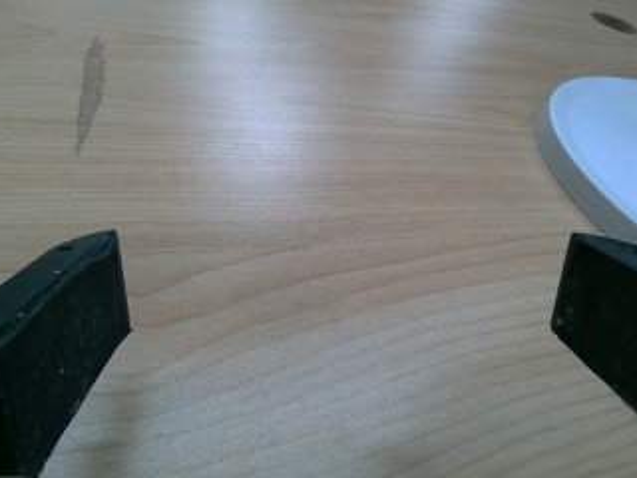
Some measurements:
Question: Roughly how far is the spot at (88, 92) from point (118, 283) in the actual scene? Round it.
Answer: about 0.13 meters

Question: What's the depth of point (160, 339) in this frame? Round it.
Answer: about 0.12 meters

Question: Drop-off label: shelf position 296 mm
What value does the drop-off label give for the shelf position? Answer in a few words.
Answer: 296 mm

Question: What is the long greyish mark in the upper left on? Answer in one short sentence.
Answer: The greyish mark is on the wood-grain surface.

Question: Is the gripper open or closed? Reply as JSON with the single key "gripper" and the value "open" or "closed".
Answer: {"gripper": "open"}

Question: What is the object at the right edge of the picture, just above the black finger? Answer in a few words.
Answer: a white, round-edged dish-like object

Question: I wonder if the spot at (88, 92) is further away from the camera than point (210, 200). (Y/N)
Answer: Y

